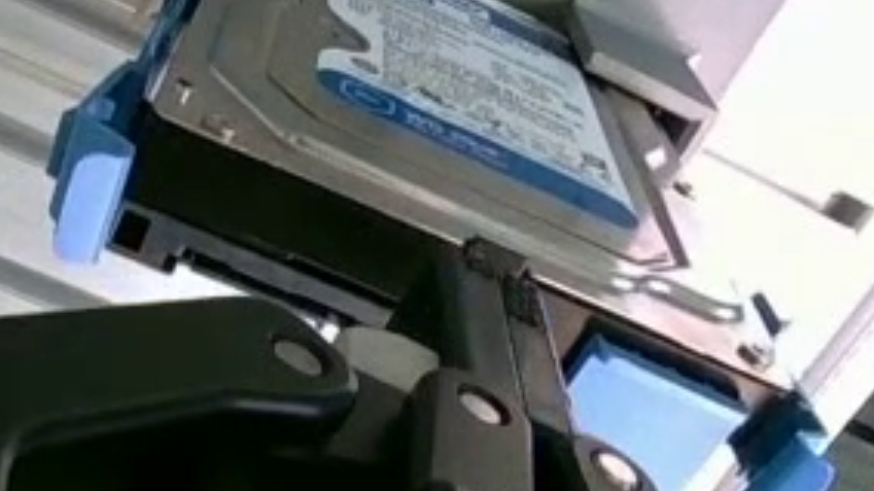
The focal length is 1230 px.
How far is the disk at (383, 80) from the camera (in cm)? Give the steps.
Physical span ≈ 8.6 cm
Opposite edges: (202, 5), (658, 194)
Span in the image = √((658 - 202)² + (194 - 5)²) = 494 px
Depth = focal length · physical span / span in the image = 1230 · 8.6 / 494 = 21.4 cm
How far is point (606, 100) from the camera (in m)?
0.257
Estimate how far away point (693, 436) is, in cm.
17.9
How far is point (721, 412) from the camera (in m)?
0.176
